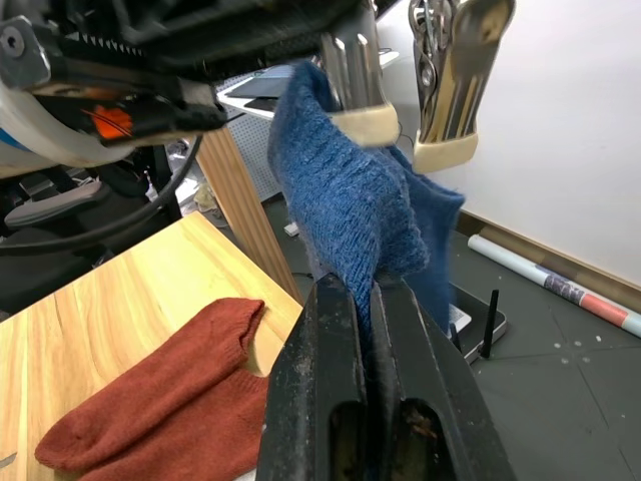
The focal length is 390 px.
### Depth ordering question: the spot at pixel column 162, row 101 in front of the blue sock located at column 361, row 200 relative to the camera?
No.

